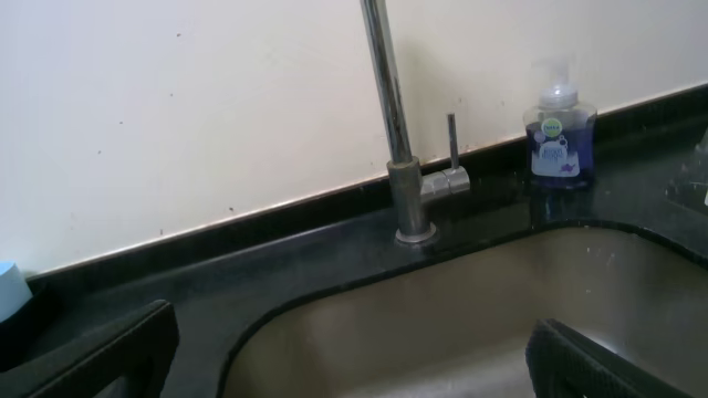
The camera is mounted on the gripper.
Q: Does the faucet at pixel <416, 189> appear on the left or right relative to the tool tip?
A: Going by the photo, right.
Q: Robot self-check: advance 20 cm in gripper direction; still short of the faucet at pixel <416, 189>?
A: yes
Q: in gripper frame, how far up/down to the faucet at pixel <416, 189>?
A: Go 11.0 cm down.
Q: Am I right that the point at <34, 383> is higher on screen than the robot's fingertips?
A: No.
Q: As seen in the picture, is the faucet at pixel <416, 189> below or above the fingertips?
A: The faucet at pixel <416, 189> appears above the fingertips in the picture.
